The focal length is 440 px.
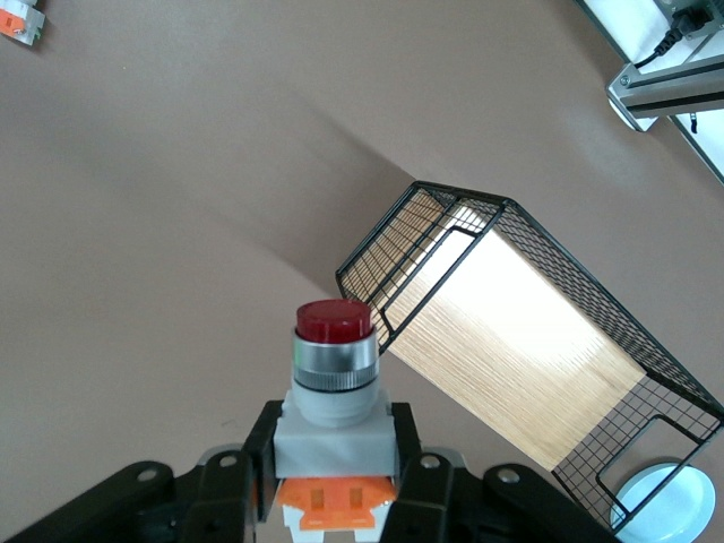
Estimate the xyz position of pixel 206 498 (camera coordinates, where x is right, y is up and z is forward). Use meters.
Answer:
(-0.035, -0.049, 0.096)

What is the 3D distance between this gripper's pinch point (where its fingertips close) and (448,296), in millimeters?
267

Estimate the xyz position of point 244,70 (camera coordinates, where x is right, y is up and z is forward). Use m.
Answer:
(-0.133, 0.227, 0.483)

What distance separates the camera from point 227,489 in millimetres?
102

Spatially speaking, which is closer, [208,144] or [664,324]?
[208,144]

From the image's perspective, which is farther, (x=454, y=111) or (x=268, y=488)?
(x=454, y=111)

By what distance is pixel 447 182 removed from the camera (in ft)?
1.793

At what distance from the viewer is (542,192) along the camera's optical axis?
0.568 metres

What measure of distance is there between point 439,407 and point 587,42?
50.8 cm

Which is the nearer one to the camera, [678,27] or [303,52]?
[303,52]

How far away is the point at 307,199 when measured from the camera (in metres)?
0.528

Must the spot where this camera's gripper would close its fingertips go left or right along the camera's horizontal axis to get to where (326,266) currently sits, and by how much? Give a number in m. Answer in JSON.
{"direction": "left", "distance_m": 0.039}

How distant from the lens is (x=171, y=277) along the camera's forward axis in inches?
20.82

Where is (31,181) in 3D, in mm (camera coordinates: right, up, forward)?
(-370, 105, 481)

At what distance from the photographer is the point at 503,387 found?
448 millimetres

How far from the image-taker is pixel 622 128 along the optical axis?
0.561 metres

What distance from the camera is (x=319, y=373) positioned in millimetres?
127

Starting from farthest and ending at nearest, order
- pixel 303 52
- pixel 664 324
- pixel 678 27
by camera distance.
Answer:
pixel 664 324
pixel 678 27
pixel 303 52

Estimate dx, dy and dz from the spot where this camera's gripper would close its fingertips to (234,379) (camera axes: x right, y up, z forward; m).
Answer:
(-0.161, -0.073, 0.409)

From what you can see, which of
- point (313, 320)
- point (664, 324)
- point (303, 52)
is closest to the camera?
point (313, 320)

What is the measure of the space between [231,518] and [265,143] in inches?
18.61

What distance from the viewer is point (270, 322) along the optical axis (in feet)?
1.839

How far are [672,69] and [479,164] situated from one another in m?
0.228

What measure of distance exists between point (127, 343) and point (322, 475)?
0.500 metres

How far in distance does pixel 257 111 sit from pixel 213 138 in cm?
5.9

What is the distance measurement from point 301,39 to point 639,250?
1.720ft

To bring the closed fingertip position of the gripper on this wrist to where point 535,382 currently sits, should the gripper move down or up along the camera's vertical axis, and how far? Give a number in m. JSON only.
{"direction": "down", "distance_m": 0.048}
